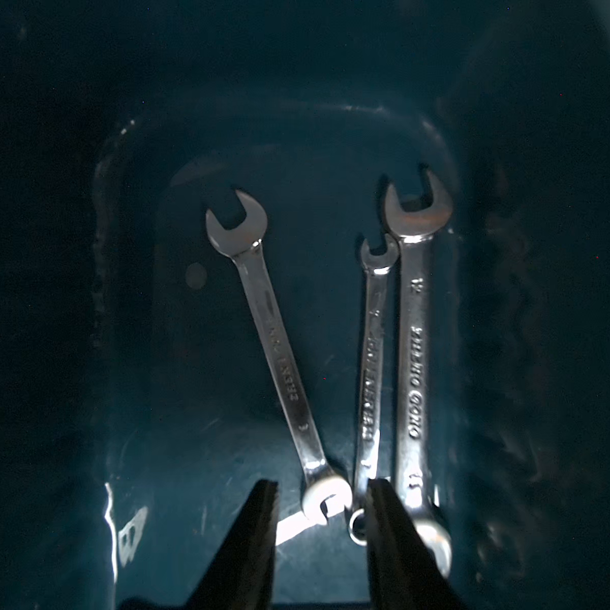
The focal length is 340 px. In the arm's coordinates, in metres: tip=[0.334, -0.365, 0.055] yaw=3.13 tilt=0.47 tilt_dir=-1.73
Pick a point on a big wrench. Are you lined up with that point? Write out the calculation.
Big wrench: pixel (413, 227)
Spot straight below the gripper: (318, 437)
Offset right in the image: about 0.036 m
Offset up in the image: about 0.076 m
Image right, in the arm's axes = (cos(yaw), sin(yaw)) = (cos(3.13), sin(3.13)) = (-1.000, 0.012)
Image up, in the arm's axes = (-sin(yaw), cos(yaw)) = (-0.012, -1.000)
Move = offset right * image right + offset up * image up = 0.036 * (-1.000, 0.012) + 0.076 * (-0.012, -1.000) = (-0.037, -0.076) m
New position = tip + move = (0.334, -0.365) + (-0.037, -0.076) = (0.297, -0.441) m
Length of the move = sqrt((-0.037)^2 + (-0.076)^2) = 0.085 m
Lined up (within 0.02 m)? 0.085 >= 0.02, so no
